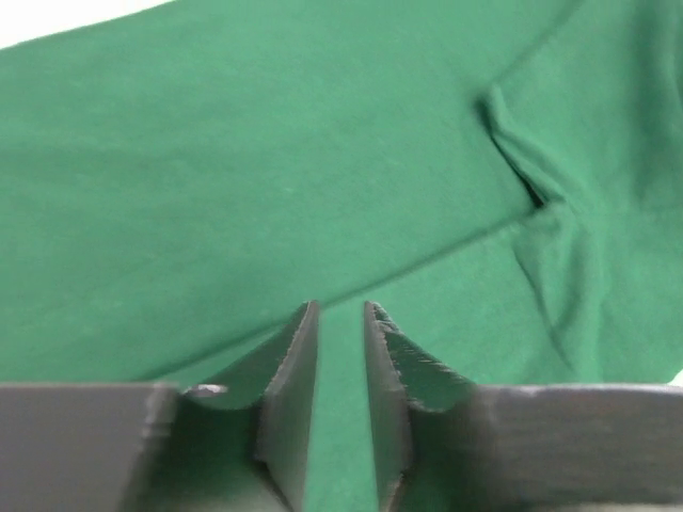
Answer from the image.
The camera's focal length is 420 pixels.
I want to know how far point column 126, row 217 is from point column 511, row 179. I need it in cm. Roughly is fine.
23 cm.

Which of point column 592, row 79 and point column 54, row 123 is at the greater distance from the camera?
Point column 592, row 79.

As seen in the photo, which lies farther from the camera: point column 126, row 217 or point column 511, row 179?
Point column 511, row 179.

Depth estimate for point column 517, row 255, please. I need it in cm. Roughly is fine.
26 cm.

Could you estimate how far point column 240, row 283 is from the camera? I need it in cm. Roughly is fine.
24 cm.

